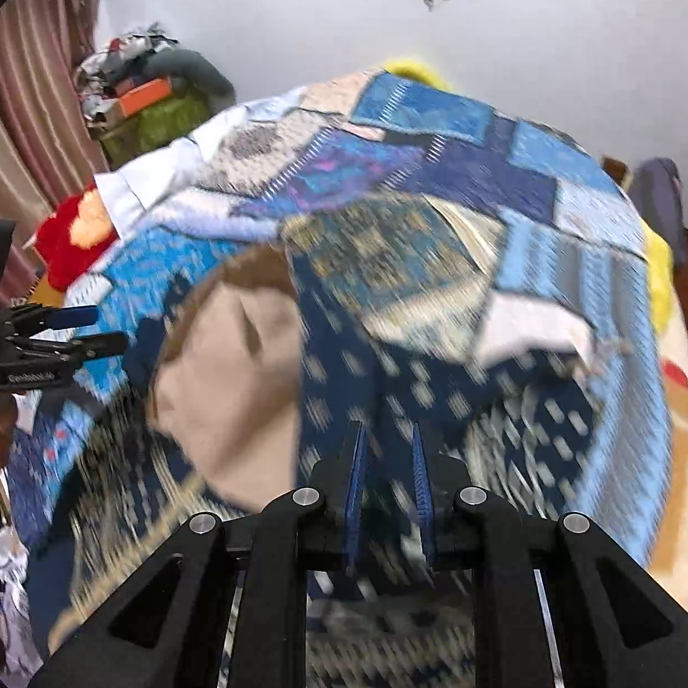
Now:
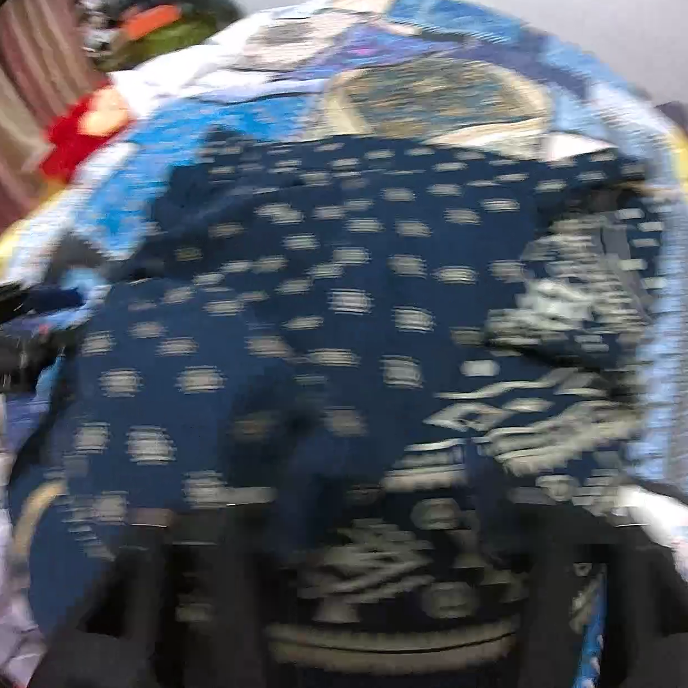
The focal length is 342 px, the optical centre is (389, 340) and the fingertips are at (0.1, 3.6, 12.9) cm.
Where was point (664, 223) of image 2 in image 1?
[596, 412]
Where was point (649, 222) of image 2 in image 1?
[579, 419]
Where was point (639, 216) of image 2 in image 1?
[569, 413]
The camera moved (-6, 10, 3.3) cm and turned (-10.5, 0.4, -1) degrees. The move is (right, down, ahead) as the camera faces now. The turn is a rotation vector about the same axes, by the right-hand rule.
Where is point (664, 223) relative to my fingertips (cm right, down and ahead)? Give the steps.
Match in image 1: (596, 412)
Lens distortion: too large to triangulate
Depth ≈ 18.6 cm
Right of the camera ≈ 21.1 cm
Down from the camera ≈ -8.9 cm
Offset = (right, down, depth) - fingertips = (21.1, -8.9, 18.6) - (0.1, 3.6, 12.9) = (21.0, -12.5, 5.7) cm
Is that point where the fingertips would close? no
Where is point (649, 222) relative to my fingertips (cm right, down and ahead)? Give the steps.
Match in image 1: (579, 419)
Lens distortion: too large to triangulate
Depth ≈ 18.4 cm
Right of the camera ≈ 18.9 cm
Down from the camera ≈ -8.5 cm
Offset = (right, down, depth) - fingertips = (18.9, -8.5, 18.4) - (0.1, 3.6, 12.9) = (18.8, -12.1, 5.5) cm
Is that point where the fingertips would close? no
